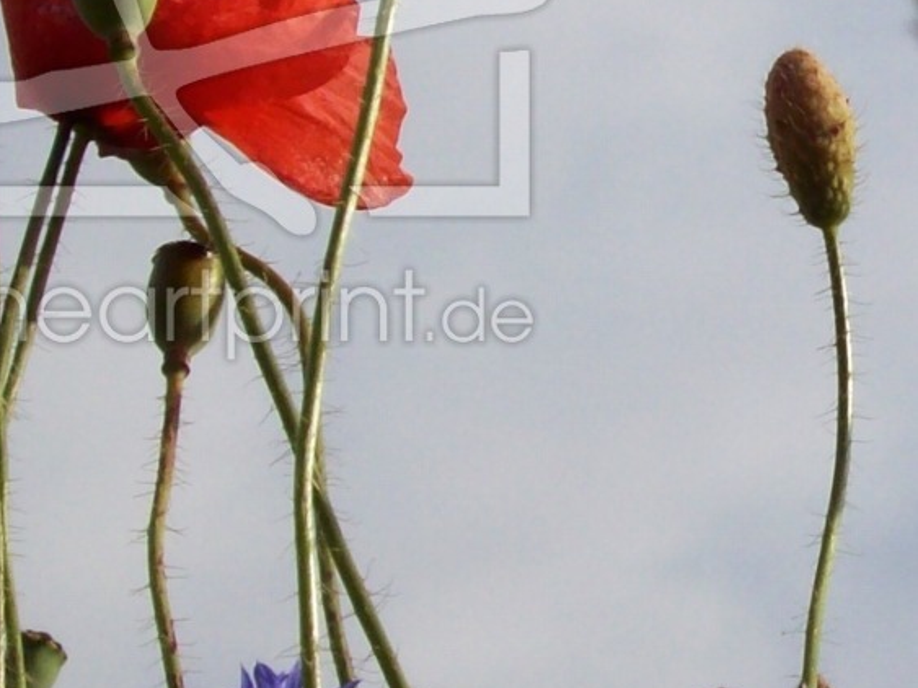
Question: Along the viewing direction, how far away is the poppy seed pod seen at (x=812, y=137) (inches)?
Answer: I'd estimate 18.4 inches.

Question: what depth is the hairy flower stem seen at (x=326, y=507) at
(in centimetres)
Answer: 40.1 centimetres, roughly.

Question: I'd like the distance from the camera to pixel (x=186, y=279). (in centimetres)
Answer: 47.0 centimetres.

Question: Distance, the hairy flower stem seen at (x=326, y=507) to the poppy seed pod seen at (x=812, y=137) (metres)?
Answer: About 0.102 metres apart.

